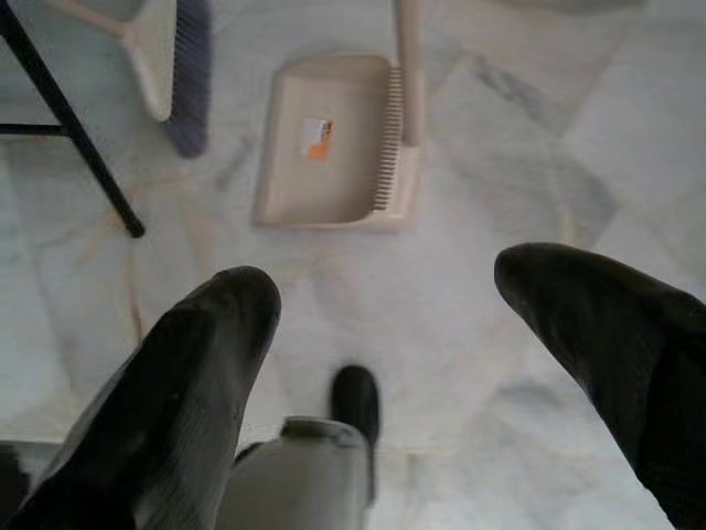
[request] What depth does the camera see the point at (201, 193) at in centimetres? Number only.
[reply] 70.6
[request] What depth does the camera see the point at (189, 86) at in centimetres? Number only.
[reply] 67.6
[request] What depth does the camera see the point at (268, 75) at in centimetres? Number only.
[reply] 71.7
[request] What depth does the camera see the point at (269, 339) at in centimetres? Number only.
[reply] 10.0
